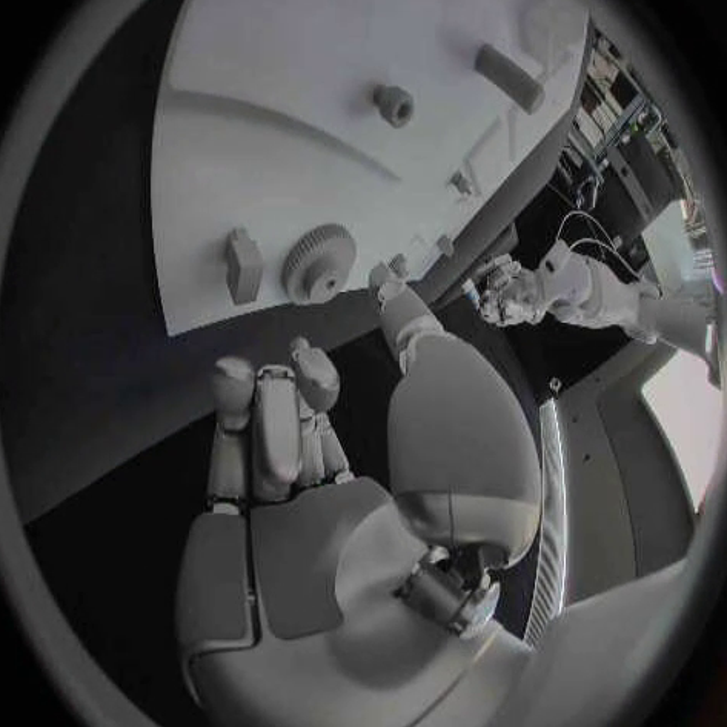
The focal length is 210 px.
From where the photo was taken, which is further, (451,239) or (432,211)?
(451,239)

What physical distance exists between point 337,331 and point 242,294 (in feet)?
0.801

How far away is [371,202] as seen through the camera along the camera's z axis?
0.131 m

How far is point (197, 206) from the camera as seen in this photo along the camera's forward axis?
0.060m

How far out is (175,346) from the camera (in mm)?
110

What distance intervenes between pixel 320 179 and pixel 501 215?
0.537 metres

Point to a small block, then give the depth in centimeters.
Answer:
(243, 268), 7.4 centimeters

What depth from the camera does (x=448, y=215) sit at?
8.92 inches

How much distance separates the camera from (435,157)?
0.125m

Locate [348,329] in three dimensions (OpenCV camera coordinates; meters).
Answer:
(-0.027, -0.047, 0.357)

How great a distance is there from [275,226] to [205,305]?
0.192 ft

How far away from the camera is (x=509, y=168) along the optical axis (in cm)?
20.3

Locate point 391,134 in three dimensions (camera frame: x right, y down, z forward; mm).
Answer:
(15, -93, 80)

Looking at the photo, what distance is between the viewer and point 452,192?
186 millimetres

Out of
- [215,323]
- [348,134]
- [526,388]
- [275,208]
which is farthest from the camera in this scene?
[526,388]

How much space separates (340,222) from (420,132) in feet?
0.233

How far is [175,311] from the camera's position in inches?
3.46

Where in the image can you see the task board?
(300,116)

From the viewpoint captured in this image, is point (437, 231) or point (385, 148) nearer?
point (385, 148)
